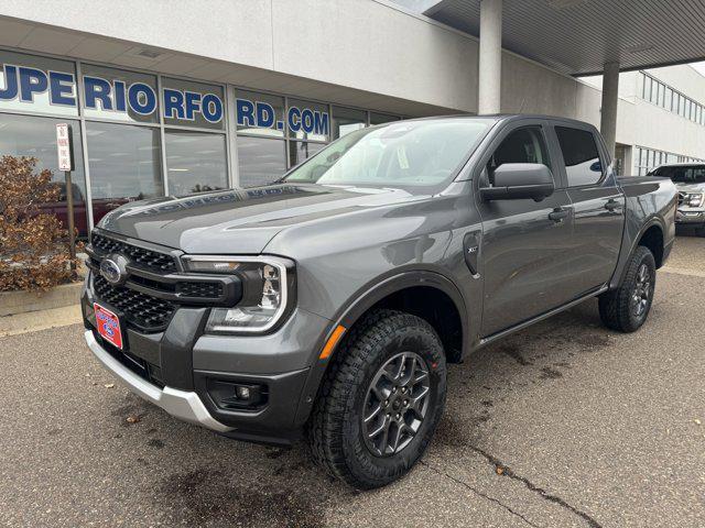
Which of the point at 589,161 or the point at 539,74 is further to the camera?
the point at 539,74

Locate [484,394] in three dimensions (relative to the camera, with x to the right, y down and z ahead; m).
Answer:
(0.84, 0.84, 3.37)

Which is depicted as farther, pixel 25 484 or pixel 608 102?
pixel 608 102

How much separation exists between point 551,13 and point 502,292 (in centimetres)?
1291

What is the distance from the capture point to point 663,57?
18.1 meters

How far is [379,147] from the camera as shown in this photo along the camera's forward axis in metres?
3.44

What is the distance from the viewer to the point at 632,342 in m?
4.36

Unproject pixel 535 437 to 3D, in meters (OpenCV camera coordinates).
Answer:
(0.98, 0.93, 2.81)

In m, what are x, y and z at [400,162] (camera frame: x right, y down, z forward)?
(0.29, -0.62, 3.18)

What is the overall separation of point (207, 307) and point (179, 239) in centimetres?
31

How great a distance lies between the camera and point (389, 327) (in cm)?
227

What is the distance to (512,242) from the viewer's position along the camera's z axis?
2.92 meters

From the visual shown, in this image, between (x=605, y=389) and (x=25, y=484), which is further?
(x=605, y=389)

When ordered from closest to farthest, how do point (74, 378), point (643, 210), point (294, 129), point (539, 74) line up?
1. point (74, 378)
2. point (643, 210)
3. point (294, 129)
4. point (539, 74)

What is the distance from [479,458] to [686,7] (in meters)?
15.1

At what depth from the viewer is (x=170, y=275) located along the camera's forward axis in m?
2.01

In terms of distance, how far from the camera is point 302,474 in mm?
2488

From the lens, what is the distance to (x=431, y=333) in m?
2.48

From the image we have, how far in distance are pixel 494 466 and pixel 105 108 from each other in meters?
9.32

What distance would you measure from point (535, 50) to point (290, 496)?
56.1ft

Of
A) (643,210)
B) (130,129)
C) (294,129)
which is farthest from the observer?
(294,129)

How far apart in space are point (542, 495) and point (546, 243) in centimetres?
150

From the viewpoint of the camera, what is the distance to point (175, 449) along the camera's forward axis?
272cm
